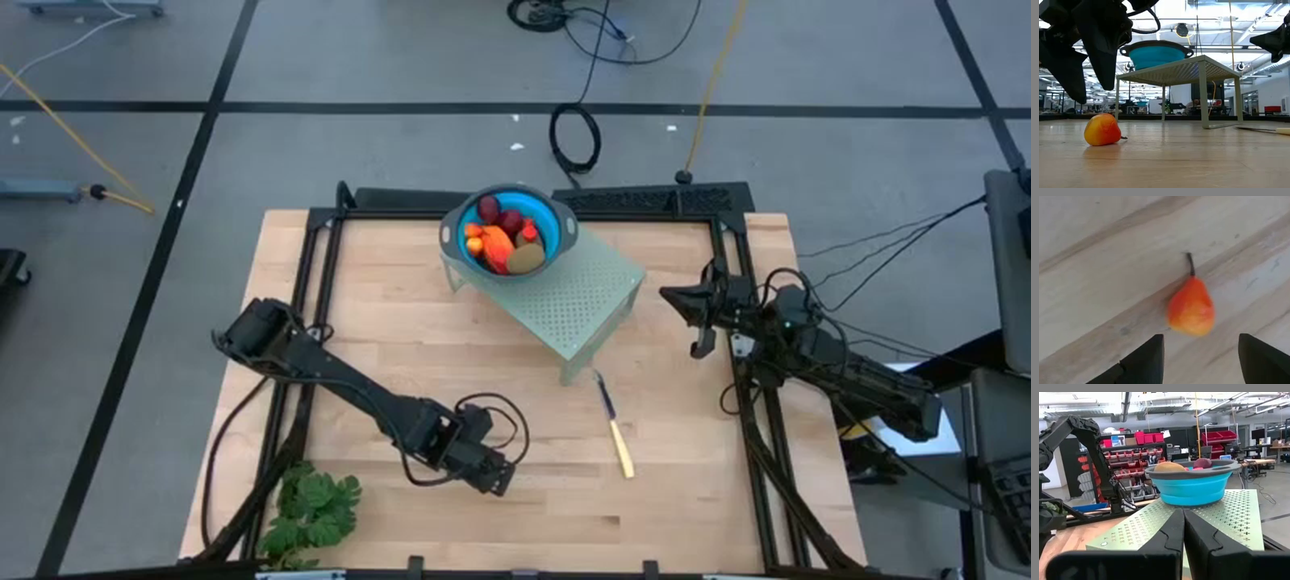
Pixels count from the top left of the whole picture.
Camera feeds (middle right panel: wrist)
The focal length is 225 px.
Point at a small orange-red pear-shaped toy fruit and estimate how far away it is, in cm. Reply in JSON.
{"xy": [1191, 308], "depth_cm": 12.6}
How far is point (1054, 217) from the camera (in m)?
0.114
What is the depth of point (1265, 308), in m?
0.175
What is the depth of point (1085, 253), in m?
0.123
